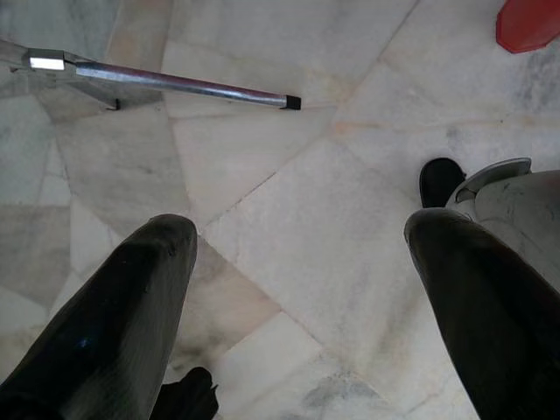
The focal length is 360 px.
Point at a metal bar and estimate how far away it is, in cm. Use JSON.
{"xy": [98, 70], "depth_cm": 42.8}
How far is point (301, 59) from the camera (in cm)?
62.5
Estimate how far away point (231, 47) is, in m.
0.655
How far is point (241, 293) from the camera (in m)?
0.718
